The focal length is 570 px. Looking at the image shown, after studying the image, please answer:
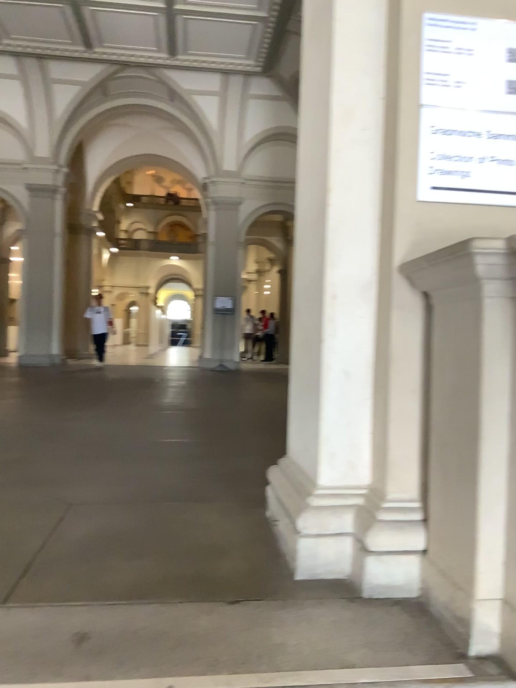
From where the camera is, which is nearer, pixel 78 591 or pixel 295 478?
pixel 78 591

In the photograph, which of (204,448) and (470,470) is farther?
(204,448)

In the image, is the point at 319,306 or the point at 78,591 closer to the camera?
the point at 78,591

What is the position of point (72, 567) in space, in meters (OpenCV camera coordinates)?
(-0.60, 0.75, 1.86)

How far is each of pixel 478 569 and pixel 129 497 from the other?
1.69 meters

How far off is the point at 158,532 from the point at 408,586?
976 mm

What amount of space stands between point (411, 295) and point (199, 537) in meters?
1.19

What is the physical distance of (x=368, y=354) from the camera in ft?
6.37

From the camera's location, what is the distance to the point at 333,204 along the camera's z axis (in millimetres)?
1951

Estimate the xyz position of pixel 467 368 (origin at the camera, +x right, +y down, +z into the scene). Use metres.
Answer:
(0.58, 0.09, 1.58)

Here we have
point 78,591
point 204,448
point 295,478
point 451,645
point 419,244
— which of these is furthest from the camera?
point 204,448

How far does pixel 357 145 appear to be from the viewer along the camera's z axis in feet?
6.39

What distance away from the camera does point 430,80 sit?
6.11ft

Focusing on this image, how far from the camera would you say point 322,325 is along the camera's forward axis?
195 cm

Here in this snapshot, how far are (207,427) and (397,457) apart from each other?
9.96ft

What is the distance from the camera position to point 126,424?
15.3 feet

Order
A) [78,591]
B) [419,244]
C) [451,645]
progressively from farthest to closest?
[419,244], [78,591], [451,645]

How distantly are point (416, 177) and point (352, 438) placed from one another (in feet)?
2.89

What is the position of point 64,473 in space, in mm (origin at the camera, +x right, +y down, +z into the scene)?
(-1040, 738, 3104)

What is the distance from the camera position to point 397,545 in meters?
1.74

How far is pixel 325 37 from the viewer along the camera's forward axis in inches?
77.3

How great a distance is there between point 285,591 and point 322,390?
2.11ft

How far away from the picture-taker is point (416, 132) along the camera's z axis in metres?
1.84
